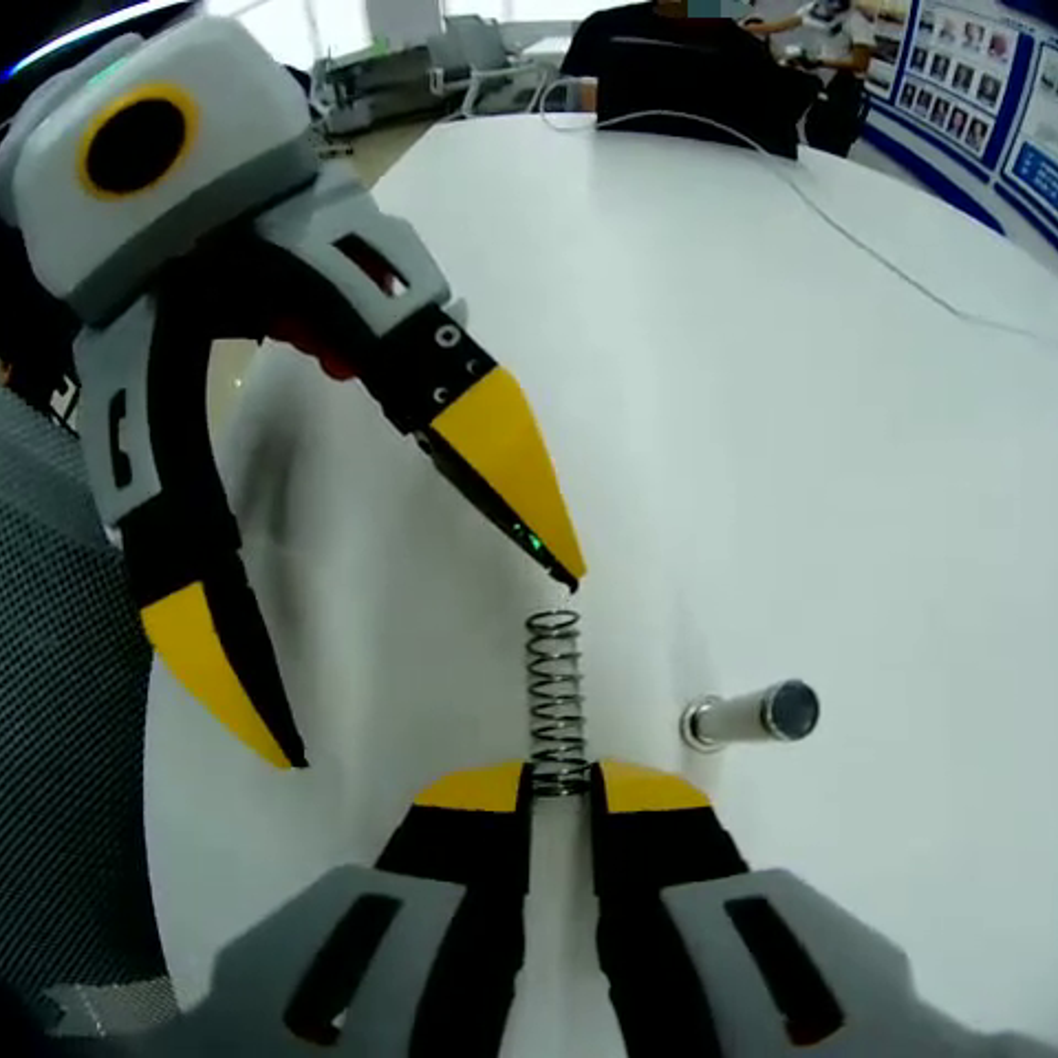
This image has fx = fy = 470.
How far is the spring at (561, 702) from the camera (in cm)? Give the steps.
Physical size ≈ 1.5 cm
Edges: (530, 704), (583, 701)
Size in pixels = √((583 − 530)² + (704 − 701)²) = 53 px
Distance = focal length × physical size ÷ size in pixels = 470 × 1.5 ÷ 53 = 13.3 cm
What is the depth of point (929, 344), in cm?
20.0
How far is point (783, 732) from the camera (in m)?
0.070
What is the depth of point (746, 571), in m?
0.144
